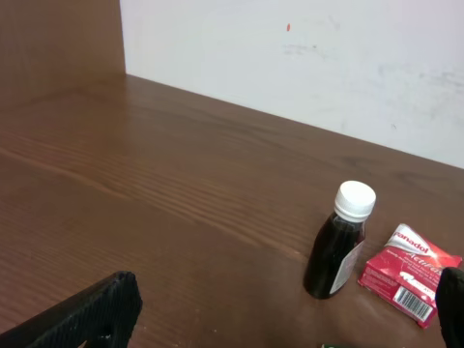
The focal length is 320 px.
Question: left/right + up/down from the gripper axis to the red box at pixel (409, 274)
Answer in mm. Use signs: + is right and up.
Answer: (+119, -135)

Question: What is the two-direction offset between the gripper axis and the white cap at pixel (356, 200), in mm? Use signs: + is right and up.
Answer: (+59, -51)

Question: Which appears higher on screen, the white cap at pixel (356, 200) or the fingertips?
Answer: the white cap at pixel (356, 200)

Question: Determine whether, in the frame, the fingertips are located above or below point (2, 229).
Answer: below

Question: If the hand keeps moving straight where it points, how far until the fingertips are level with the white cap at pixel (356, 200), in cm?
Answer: 13.6

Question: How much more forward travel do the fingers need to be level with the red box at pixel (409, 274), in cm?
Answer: 14.7

